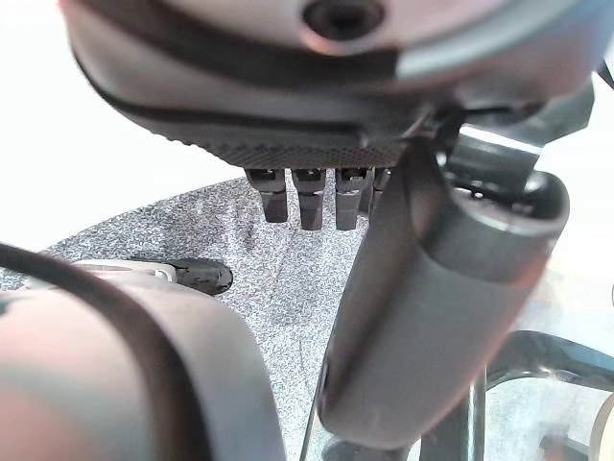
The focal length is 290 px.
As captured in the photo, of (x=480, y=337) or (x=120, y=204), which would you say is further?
(x=120, y=204)

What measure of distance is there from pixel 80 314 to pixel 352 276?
0.121 metres

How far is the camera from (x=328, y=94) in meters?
0.054

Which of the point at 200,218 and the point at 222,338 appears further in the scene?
the point at 200,218

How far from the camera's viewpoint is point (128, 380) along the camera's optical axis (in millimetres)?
108

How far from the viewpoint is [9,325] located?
10.8 cm

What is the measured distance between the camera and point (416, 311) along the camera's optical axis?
0.220 ft

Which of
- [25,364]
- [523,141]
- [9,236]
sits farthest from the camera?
[9,236]

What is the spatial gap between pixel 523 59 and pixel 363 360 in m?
0.076

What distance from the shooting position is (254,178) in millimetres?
108

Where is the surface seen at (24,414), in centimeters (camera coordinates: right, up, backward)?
(-8.5, -4.8, -8.1)

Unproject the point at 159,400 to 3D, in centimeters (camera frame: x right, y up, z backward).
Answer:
(-5.9, -5.6, -10.5)

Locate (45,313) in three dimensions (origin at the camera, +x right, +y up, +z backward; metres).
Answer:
(-0.115, -0.028, -0.119)

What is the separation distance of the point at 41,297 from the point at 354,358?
5.46 inches

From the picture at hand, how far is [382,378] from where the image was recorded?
85mm

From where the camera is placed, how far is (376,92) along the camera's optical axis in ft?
0.170

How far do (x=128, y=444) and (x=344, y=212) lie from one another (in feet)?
0.394

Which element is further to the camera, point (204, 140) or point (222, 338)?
point (222, 338)

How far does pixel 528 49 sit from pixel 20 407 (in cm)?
14.7

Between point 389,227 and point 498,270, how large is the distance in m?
0.023

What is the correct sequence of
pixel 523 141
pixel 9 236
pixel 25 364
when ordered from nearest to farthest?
pixel 523 141, pixel 25 364, pixel 9 236

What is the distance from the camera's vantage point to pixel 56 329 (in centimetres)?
11.6

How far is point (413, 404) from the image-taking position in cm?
8.8
